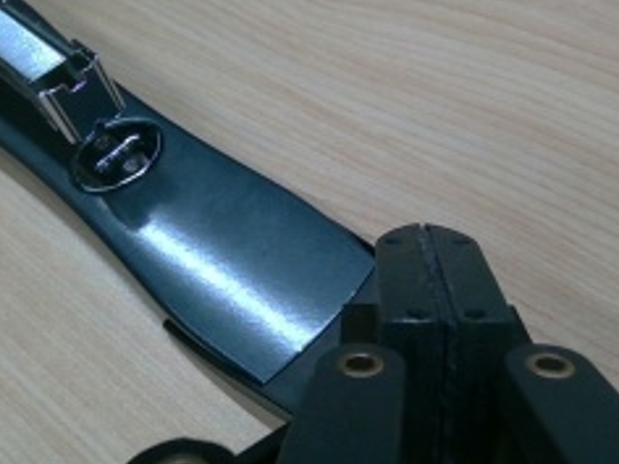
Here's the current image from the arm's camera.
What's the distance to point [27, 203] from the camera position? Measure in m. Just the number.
0.191
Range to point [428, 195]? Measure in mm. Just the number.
173
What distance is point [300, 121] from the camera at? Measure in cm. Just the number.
19.6
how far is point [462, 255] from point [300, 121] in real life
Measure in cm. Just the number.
11.5
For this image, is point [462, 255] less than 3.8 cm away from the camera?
no
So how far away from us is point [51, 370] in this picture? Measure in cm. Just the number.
15.9
